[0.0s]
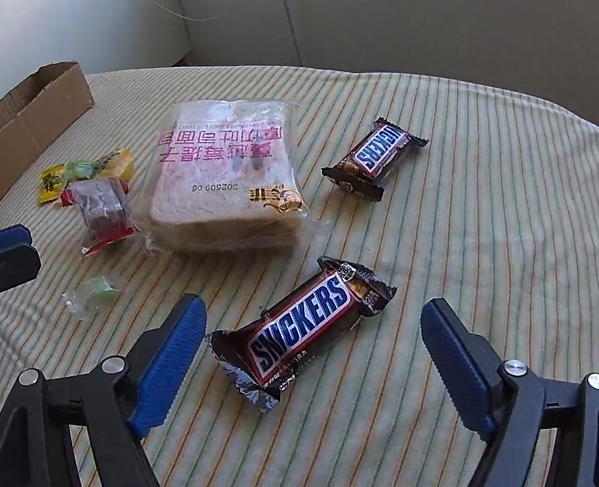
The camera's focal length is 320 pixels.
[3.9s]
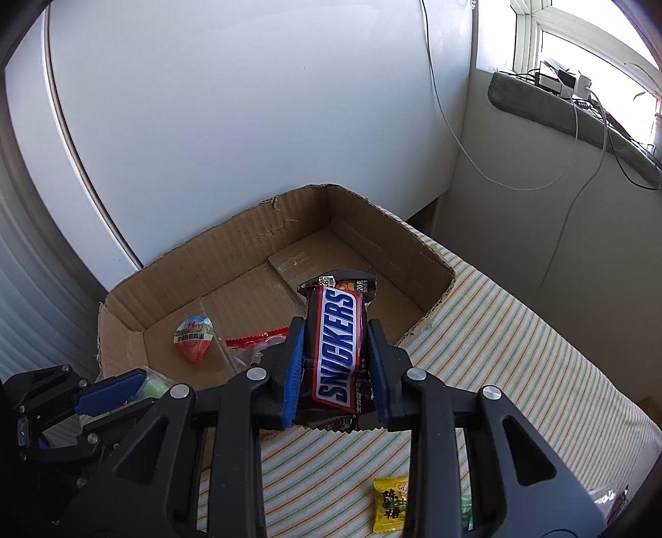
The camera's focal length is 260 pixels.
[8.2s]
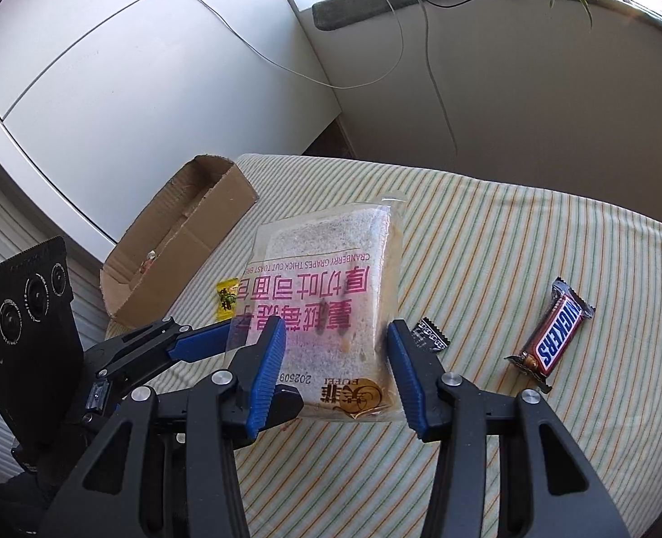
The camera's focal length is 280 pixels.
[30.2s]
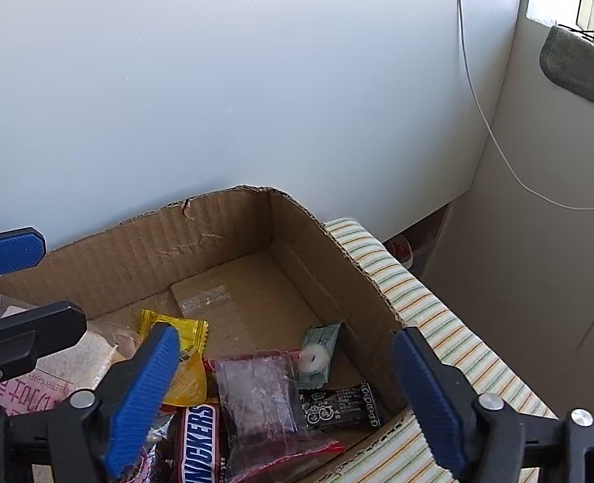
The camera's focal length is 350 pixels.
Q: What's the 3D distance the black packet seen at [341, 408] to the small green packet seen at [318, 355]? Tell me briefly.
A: I'd say 33 mm.
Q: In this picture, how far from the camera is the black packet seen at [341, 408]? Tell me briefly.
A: Its depth is about 167 mm.
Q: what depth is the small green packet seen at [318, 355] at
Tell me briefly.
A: That's 185 mm.
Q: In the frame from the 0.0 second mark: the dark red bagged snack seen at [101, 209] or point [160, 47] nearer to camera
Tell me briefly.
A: The dark red bagged snack seen at [101, 209], it seems.
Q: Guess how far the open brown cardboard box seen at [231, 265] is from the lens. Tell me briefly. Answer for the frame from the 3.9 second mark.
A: About 234 mm.
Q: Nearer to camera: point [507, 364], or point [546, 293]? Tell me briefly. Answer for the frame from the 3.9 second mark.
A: Going with point [507, 364].
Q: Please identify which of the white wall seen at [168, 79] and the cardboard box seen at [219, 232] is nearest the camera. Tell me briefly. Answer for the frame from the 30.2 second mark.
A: That would be the white wall.
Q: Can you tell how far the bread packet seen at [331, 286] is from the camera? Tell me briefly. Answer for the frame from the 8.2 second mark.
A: Depth: 126 mm.
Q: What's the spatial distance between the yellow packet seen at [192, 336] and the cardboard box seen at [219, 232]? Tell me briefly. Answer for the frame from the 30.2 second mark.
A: I'd say 72 mm.
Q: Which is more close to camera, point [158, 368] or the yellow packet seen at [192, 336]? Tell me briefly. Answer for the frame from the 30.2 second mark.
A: Point [158, 368] is closest.
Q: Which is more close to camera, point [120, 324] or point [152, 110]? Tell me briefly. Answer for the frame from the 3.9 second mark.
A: The nearer one is point [152, 110].
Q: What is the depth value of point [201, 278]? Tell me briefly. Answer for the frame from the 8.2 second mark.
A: Point [201, 278] sits about 314 mm away.
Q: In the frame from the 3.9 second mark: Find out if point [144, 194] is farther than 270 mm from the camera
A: No
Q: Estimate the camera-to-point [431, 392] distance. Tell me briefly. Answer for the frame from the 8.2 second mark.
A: 73 mm or so.
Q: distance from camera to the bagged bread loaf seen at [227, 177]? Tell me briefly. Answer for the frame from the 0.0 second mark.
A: Roughly 154 mm.
